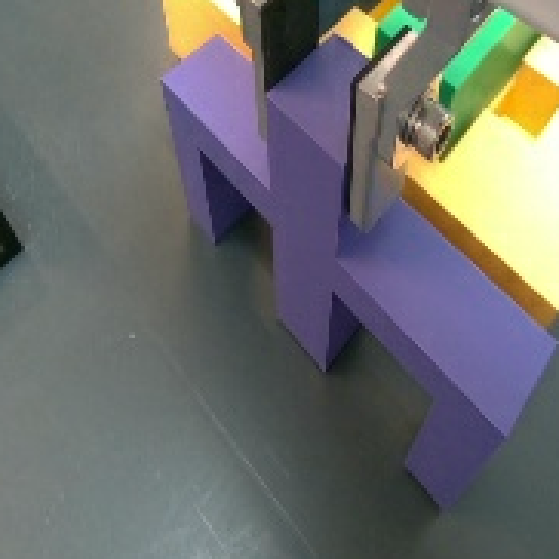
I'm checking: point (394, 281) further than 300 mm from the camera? no
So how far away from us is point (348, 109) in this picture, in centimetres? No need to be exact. 14 cm, roughly.
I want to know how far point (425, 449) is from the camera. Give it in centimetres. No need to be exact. Roughly 18 cm from the viewpoint.
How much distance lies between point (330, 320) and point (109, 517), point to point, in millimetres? Straight line: 103 mm.
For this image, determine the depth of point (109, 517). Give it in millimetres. Its depth is about 190 mm.
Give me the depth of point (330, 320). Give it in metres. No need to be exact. It's 0.19 m away.
